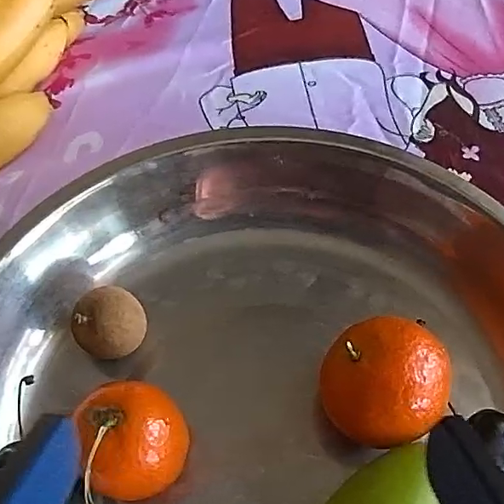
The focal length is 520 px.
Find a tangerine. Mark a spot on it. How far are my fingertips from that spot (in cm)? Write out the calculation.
Where the fingertips would meet: at (251, 420), depth ≈ 12.9 cm
Tangerine: at (386, 373), depth ≈ 14.2 cm
Forward = object depth − fingertip depth = 14.2 − 12.9 = 1.3 cm
Right of the fingertips ≈ 3.8 cm
Down from the fingertips ≈ -0.9 cm
Straight-line distance = √(forward² + right² + down²) = √(1.3² + 3.8² + (-0.9)²) = 4.1 cm
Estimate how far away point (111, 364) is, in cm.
18.7
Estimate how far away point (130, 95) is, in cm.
26.8
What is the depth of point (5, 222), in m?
0.222
